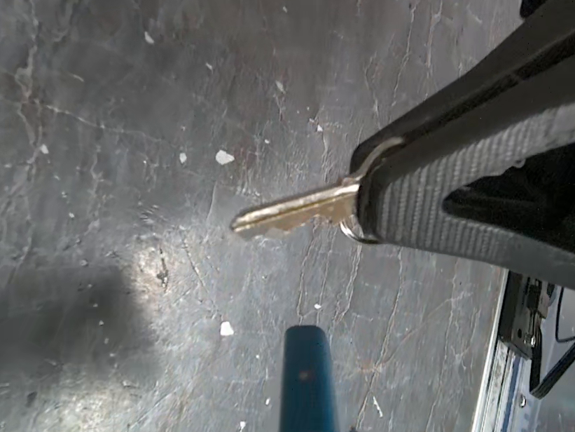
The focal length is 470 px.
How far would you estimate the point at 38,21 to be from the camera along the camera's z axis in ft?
0.346

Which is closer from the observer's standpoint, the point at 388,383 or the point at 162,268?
the point at 162,268

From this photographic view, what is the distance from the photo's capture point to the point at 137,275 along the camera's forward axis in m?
0.127

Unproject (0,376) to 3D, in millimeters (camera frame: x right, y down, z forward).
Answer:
(-62, 32, 106)

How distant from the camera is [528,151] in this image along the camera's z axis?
8.6cm

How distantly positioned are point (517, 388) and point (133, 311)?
346mm

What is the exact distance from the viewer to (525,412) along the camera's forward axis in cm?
39.1

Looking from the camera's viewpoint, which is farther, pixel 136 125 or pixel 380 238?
pixel 136 125

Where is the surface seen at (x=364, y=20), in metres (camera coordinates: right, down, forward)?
(0.033, -0.076, 0.193)

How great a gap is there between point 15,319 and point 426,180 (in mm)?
93

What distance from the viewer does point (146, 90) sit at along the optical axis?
12.5cm

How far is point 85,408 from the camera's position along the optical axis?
0.395 feet

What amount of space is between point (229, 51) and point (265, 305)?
78 mm

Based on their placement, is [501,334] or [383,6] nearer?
[383,6]

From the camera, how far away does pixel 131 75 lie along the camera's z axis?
12.2 cm

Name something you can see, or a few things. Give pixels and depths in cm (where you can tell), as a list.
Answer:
- padlock (304,384): 9.3 cm
- brass key (290,217)

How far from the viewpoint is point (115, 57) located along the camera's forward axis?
11.9cm

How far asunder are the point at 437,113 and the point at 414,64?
0.144 meters
